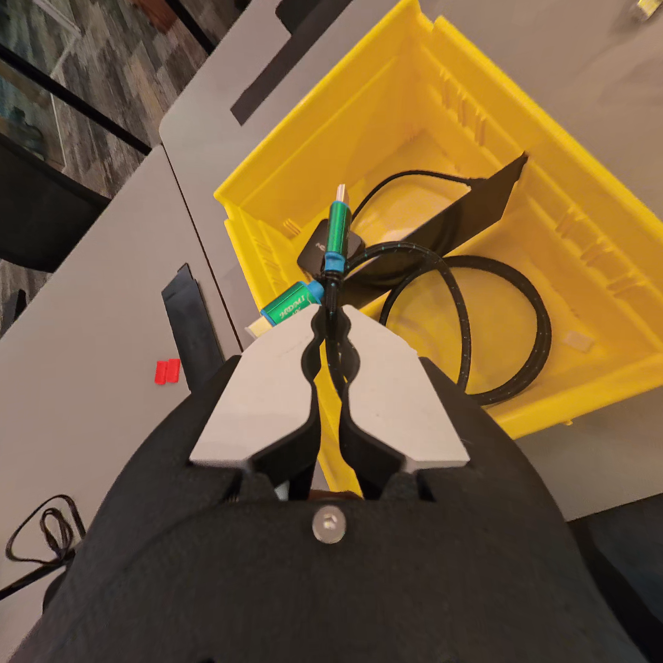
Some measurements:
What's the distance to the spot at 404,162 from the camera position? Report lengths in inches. About 11.4 in
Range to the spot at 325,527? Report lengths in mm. About 51 mm
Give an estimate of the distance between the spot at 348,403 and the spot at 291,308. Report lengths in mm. About 71 mm
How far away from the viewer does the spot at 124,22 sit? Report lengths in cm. About 219.8 cm
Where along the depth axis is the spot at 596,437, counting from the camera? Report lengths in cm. About 20.2 cm
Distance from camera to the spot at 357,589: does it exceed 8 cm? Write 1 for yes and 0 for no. 0
